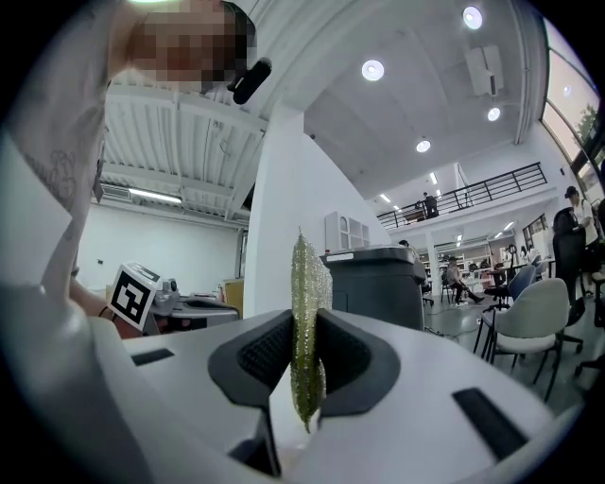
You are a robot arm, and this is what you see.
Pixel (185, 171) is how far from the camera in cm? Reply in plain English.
Looking through the camera, pixel (185, 171) is about 197 cm away.
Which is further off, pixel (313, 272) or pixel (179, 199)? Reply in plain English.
In terms of distance to the camera, between pixel (313, 272) and pixel (179, 199) the larger belongs to pixel (179, 199).
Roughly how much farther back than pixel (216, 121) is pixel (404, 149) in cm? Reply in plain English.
Along the optical axis, pixel (404, 149) lies beyond pixel (216, 121) by 259 cm.
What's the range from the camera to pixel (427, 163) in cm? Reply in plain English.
Pixel (427, 163) has a depth from the camera of 389 cm.
